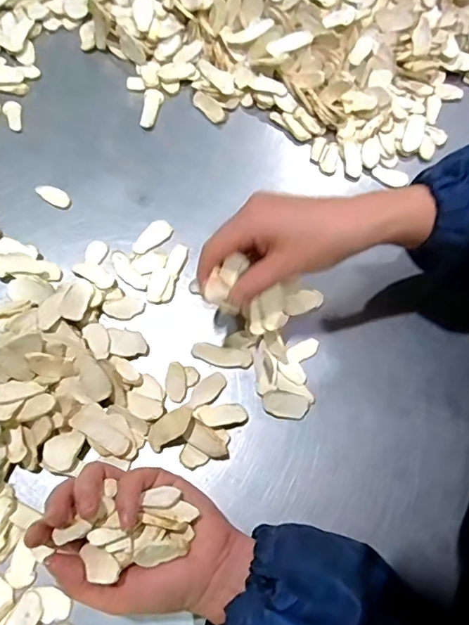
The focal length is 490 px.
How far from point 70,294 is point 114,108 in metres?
0.223

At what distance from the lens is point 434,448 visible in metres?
0.395

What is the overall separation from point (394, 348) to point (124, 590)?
0.902ft

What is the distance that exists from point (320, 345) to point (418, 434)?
0.106m

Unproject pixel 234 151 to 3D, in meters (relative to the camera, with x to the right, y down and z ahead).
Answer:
(0.000, -0.162, 0.493)

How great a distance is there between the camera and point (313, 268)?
0.358 metres

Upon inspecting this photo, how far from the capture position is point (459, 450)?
395 mm

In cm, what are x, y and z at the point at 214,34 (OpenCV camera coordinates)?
(-2.1, -29.8, 52.5)

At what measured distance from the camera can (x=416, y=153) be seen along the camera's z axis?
0.498 meters

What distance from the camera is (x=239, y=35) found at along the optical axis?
518 mm

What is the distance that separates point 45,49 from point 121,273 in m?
0.292

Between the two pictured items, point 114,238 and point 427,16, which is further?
point 427,16

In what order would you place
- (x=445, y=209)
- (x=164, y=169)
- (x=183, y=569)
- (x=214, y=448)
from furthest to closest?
(x=164, y=169)
(x=214, y=448)
(x=445, y=209)
(x=183, y=569)

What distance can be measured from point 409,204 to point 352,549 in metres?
0.235

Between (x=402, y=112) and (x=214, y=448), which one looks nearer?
(x=214, y=448)

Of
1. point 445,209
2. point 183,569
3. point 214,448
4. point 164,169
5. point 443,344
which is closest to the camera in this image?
point 183,569

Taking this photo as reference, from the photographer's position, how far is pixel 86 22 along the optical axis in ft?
1.797

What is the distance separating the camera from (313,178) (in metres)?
0.487

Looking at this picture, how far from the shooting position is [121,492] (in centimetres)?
31.4

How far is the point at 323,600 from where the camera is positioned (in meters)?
0.297

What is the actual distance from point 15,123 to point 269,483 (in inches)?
16.61

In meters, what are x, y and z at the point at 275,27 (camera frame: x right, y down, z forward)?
(0.043, -0.293, 0.504)
